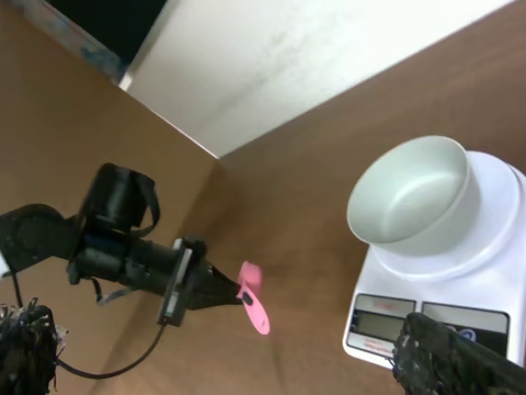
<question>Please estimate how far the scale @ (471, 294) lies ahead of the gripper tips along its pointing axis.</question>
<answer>0.158 meters</answer>
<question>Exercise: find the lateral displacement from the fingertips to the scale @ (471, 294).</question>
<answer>right by 0.195 meters</answer>
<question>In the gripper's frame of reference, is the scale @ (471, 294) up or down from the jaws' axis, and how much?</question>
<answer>down by 0.120 meters</answer>
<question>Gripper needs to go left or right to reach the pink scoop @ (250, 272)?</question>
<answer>right</answer>
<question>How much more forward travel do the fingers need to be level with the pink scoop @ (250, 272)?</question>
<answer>0.275 meters</answer>
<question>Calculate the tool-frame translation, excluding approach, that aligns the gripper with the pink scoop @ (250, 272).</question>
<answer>right by 0.021 meters and down by 0.186 meters</answer>
